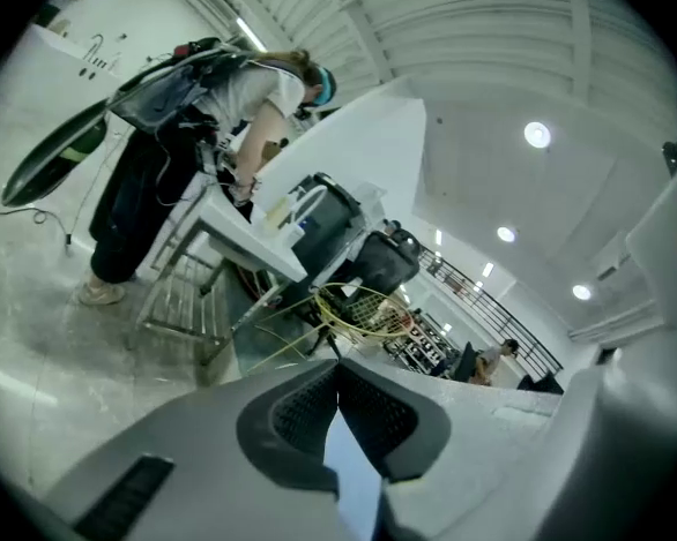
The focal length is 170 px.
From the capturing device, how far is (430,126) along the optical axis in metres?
4.186

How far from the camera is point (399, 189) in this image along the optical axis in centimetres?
308.1

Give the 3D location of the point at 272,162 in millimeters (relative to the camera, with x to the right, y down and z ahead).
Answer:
(-532, -876, 1228)

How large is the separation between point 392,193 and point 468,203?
157.56 inches

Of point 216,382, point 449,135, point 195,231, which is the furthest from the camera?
point 449,135

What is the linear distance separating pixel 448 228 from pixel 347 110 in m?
6.593

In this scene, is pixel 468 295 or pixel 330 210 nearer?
pixel 330 210

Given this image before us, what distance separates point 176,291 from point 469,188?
7037mm

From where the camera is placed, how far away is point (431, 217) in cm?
667.4

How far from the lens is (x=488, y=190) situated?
4.075m

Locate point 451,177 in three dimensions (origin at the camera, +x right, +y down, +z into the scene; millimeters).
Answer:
(3843, -3203, 4972)

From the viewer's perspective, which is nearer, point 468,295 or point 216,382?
point 216,382

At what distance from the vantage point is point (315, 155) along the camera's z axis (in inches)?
50.36

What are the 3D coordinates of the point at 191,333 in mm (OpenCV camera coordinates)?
(-659, 285, 621)

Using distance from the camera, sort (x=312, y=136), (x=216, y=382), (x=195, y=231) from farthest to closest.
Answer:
(x=312, y=136) > (x=216, y=382) > (x=195, y=231)

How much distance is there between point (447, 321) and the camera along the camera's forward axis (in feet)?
16.061

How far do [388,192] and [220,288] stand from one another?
3017mm

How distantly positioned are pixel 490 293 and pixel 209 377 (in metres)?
6.666

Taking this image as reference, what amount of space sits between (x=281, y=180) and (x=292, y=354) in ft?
4.212

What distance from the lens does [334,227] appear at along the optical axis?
1.239 metres

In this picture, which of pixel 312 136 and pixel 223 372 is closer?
pixel 223 372

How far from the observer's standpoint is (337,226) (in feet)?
4.083

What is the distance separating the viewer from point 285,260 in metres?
0.686
